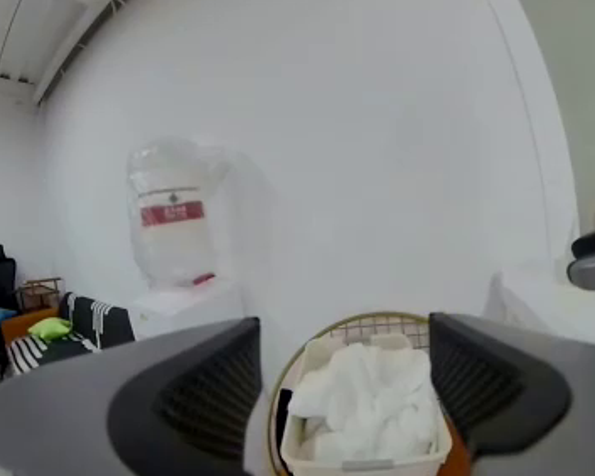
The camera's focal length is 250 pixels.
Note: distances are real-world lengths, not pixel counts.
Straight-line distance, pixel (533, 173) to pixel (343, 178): 50.4 cm.
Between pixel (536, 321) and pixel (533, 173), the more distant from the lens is pixel (533, 173).
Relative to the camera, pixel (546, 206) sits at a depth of 44.3 cm.
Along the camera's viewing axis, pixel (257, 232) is 82.1 cm out.
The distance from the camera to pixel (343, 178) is 67.1 cm.
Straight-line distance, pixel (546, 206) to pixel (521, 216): 7.4 cm.
